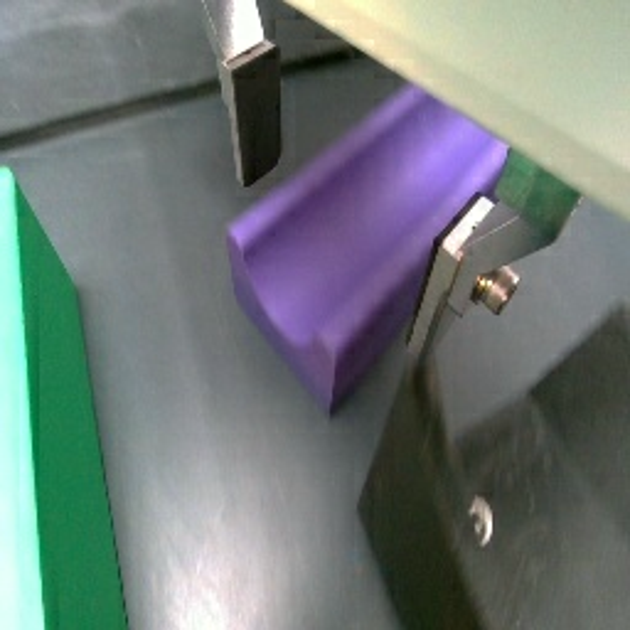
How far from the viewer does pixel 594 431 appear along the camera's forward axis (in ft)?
0.44

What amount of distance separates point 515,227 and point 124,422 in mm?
141

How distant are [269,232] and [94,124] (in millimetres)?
149

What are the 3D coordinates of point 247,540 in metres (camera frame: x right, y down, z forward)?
(-0.021, 0.057, 0.131)

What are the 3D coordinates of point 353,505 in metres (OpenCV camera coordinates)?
(0.016, 0.050, 0.137)

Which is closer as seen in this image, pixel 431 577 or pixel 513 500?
pixel 431 577

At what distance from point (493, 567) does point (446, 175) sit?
126mm

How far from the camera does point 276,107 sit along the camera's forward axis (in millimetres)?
161

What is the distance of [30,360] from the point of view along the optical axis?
106 millimetres

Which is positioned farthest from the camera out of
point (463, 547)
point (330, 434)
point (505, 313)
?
point (505, 313)

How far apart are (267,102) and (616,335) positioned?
14.5 cm

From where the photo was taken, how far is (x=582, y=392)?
0.454 feet

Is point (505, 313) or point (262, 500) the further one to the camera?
point (505, 313)

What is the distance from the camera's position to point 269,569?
0.13 m

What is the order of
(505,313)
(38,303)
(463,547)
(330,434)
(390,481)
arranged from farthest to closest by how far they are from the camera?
(505,313)
(330,434)
(38,303)
(390,481)
(463,547)

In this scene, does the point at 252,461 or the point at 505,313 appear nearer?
the point at 252,461

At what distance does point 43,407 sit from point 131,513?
1.76 inches

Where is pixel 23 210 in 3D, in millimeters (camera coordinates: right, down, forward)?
(-101, -29, 135)

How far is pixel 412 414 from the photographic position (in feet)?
0.26

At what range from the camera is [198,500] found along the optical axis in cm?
13.6

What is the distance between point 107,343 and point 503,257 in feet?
0.50

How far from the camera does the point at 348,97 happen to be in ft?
0.82

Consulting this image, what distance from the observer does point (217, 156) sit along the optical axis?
21.9 cm
